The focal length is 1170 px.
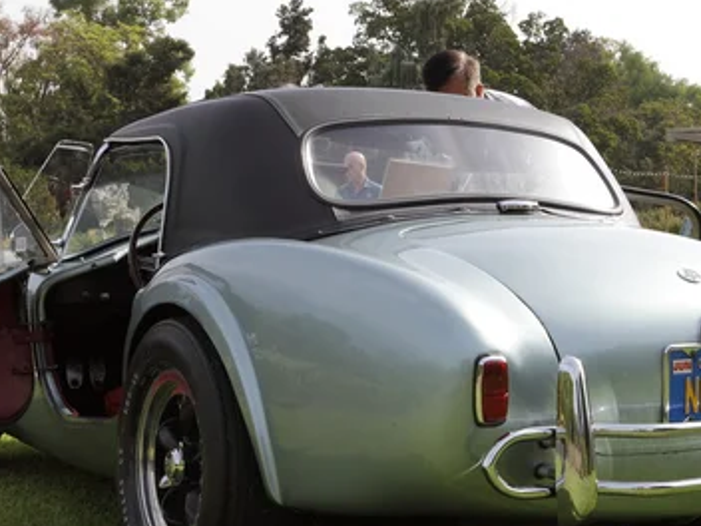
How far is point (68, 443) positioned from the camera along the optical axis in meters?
4.60

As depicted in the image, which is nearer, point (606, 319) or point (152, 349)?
point (606, 319)

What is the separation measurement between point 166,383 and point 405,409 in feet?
3.51

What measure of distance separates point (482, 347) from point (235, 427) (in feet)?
2.67

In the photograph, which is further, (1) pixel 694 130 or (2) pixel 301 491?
(1) pixel 694 130

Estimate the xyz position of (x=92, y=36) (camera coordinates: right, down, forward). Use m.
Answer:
(-9.46, -8.29, 43.20)

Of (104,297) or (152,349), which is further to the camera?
(104,297)

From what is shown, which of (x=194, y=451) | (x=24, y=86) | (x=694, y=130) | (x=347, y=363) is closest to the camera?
(x=347, y=363)

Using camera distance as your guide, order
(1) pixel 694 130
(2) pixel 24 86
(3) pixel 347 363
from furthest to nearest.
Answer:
(2) pixel 24 86 → (1) pixel 694 130 → (3) pixel 347 363

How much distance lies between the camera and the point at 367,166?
376 cm

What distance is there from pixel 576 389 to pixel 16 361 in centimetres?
270

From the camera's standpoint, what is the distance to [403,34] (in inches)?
1638

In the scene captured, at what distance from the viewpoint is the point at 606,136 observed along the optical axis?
140ft

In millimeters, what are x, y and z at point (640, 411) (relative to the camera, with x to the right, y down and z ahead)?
(705, 361, 2841)

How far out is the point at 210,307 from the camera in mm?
3294

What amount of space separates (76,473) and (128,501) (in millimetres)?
1973

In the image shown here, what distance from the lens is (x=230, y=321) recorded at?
3.22 meters

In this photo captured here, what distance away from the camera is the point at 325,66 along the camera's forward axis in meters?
42.6

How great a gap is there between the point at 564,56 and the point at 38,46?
20502 mm

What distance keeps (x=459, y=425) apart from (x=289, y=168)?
1246 millimetres

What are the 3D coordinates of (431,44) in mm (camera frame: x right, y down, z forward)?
(2799, -7560, 40756)

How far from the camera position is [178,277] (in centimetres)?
353

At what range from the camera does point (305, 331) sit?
117 inches
